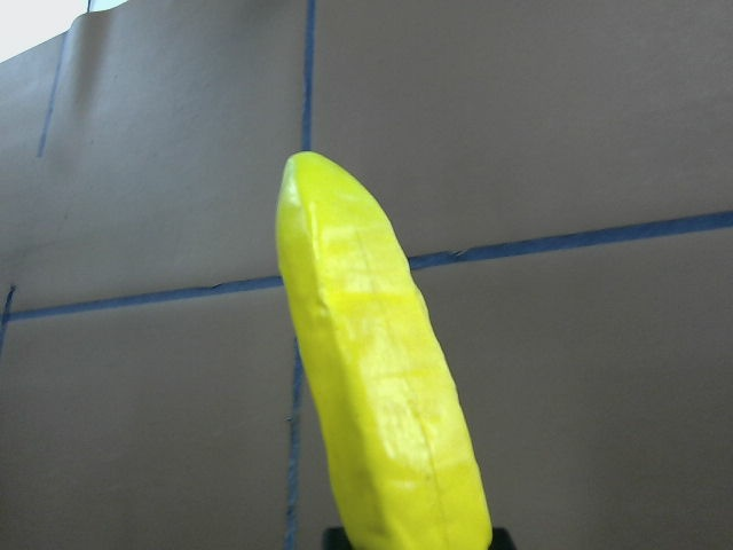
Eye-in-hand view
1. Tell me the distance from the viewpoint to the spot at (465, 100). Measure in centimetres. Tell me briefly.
Measured from the camera, the spot at (465, 100) is 40.7 cm away.
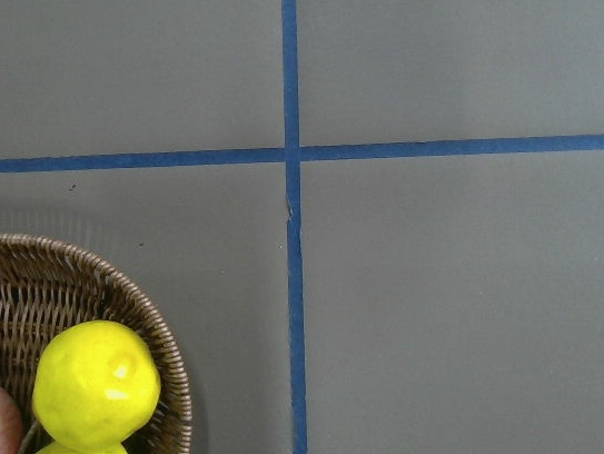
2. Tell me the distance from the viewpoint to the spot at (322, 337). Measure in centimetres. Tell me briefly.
Measured from the camera, the spot at (322, 337) is 35.9 cm away.
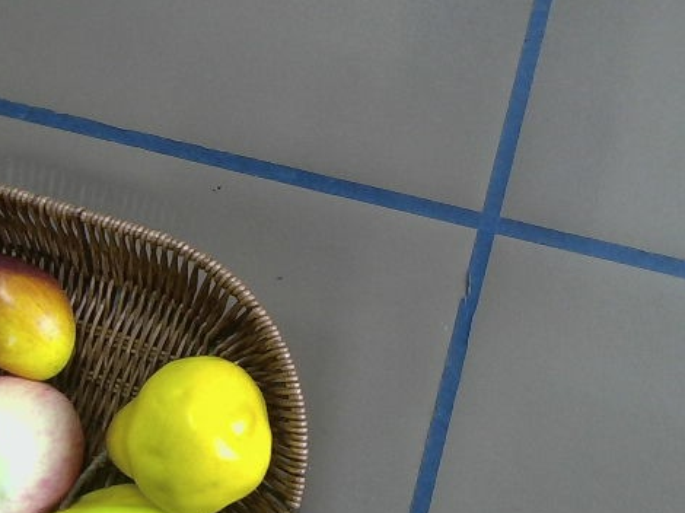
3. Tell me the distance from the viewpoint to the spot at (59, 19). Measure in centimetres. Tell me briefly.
Measured from the camera, the spot at (59, 19) is 40.5 cm away.
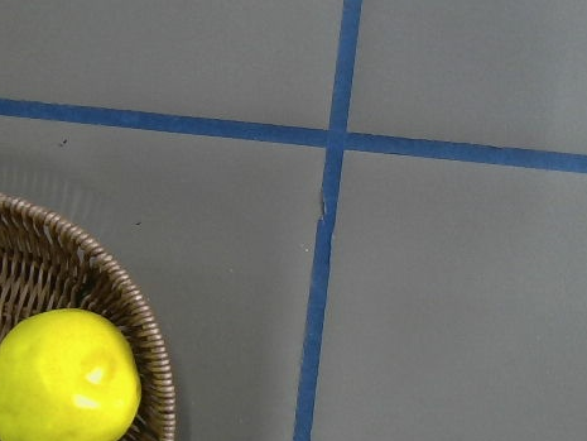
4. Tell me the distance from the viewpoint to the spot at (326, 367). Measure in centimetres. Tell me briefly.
Measured from the camera, the spot at (326, 367) is 33.4 cm away.
